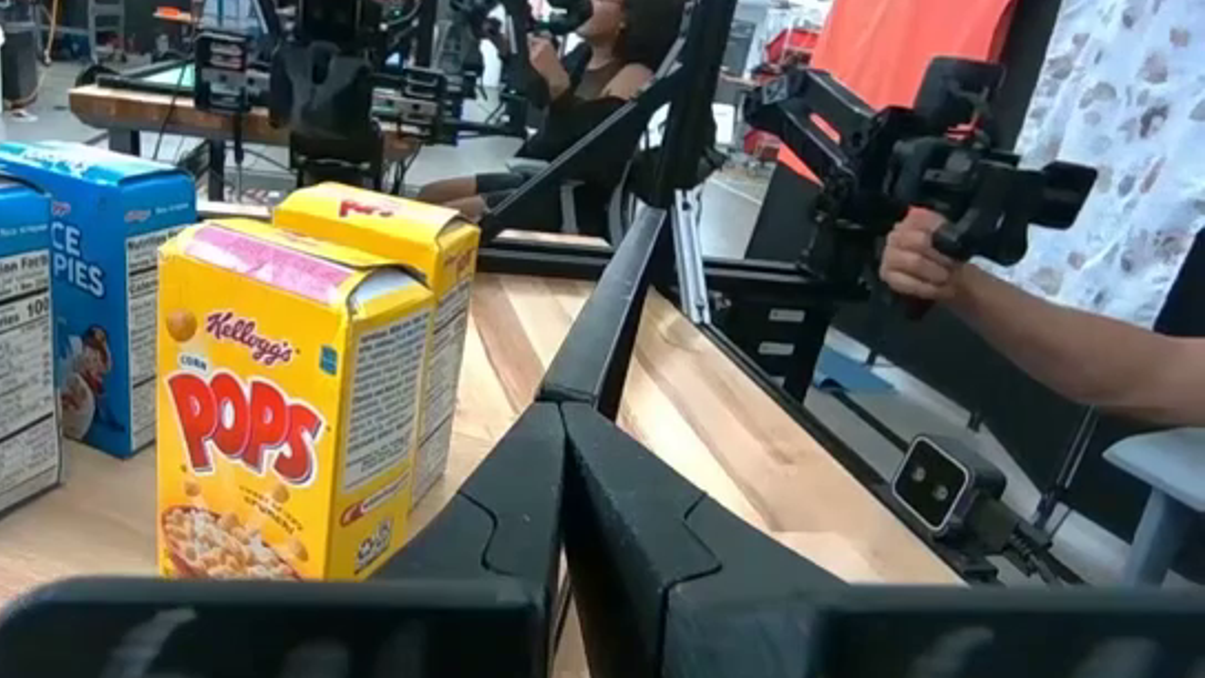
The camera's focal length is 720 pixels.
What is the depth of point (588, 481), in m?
0.08
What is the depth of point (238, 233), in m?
0.21
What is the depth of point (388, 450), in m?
0.22
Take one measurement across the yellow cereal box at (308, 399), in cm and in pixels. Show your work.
Real span ~ 8.2 cm
Edge pixels: (157, 398), (416, 401)
Span in pixels = sqrt((416 - 157)**2 + (401 - 398)**2) = 259 px
